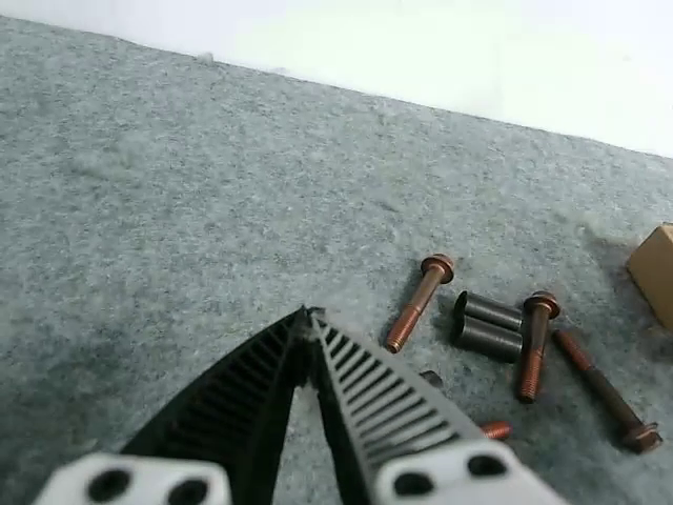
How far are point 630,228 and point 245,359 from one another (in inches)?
15.31

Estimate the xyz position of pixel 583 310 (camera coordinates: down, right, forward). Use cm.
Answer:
(3.8, 15.8, 30.5)

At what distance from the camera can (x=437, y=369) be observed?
9.57 inches

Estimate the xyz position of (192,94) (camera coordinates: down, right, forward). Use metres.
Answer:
(-0.120, -0.110, 0.364)

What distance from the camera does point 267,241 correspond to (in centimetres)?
27.6

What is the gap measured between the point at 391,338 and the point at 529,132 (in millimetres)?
328

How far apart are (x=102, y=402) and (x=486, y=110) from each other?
417 millimetres

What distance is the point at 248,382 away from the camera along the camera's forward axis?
0.101 metres

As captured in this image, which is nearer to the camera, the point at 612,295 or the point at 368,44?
the point at 612,295

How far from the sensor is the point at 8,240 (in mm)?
232

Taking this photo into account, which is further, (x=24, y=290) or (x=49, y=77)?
(x=49, y=77)

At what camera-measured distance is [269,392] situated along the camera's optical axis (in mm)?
99

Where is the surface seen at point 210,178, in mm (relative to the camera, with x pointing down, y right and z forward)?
(-47, -80, 302)

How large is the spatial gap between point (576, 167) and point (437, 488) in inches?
17.53

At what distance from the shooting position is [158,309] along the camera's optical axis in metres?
0.226

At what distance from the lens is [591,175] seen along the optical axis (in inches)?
17.46

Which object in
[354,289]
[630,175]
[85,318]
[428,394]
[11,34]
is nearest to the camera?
[428,394]

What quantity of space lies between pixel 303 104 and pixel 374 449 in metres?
0.354

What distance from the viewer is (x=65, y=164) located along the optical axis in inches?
10.92

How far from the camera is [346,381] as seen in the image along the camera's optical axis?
0.097 m

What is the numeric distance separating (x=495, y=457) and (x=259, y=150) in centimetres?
29.2

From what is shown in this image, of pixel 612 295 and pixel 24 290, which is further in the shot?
pixel 612 295

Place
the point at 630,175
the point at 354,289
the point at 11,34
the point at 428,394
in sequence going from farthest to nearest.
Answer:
the point at 630,175 → the point at 11,34 → the point at 354,289 → the point at 428,394
